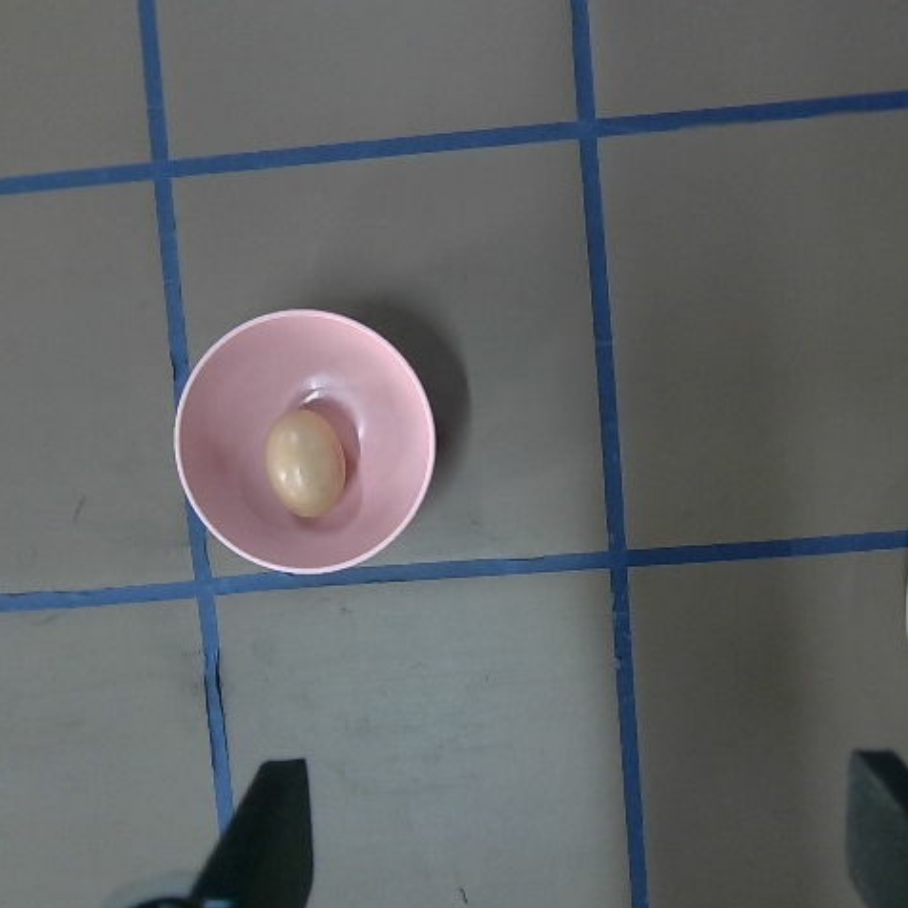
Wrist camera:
Q1. Which side edge of the frame is the pink bowl at (317,361) closest to: right or left?
1) right
2) left
A1. 2

Q2. Hit the pink bowl at (317,361) sideways toward the nearest side edge of the frame. Which way is that, right or left?
1) right
2) left
A2. 2

